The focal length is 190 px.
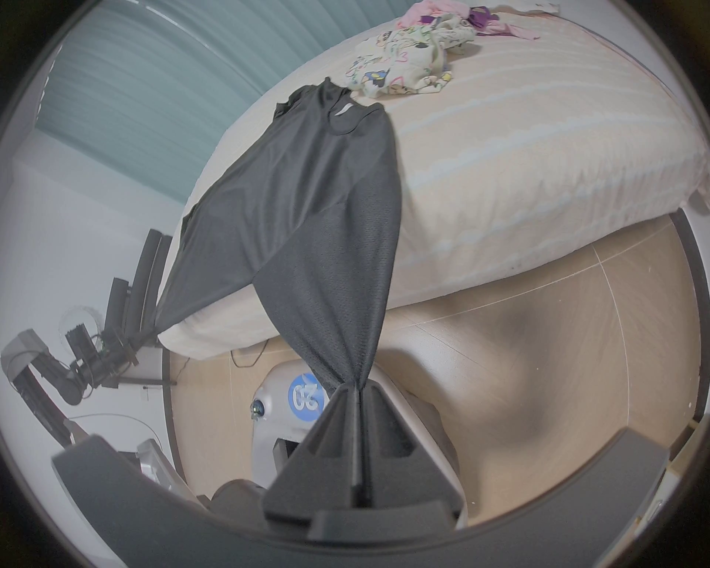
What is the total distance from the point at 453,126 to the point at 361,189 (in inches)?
4.82

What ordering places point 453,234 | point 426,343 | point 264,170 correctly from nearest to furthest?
point 453,234 → point 264,170 → point 426,343

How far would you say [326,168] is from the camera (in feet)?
0.659

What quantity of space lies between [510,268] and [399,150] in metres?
0.210

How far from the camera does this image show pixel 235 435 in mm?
752

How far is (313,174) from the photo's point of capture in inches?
8.24

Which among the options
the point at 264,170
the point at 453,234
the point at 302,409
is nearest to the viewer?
the point at 453,234

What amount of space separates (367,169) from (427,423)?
40.9cm

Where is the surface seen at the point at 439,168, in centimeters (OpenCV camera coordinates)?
(7.6, -10.5, 14.8)

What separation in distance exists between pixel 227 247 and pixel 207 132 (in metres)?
1.989

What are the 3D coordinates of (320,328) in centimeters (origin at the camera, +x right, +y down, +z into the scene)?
(-2.4, 3.1, 13.3)

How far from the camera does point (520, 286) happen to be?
426 mm

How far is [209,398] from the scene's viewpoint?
0.944 m

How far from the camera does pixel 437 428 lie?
0.334 meters

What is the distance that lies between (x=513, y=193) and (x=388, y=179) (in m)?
0.116

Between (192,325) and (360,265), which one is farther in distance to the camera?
(192,325)

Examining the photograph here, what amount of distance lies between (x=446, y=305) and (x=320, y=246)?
1.527 ft

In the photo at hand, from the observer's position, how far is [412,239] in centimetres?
17.6

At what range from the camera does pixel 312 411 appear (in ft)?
1.050

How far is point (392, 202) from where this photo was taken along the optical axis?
146 mm

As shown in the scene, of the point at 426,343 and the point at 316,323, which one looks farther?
the point at 426,343

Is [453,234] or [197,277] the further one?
[197,277]

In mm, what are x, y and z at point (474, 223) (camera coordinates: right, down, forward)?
(112, -57, 157)
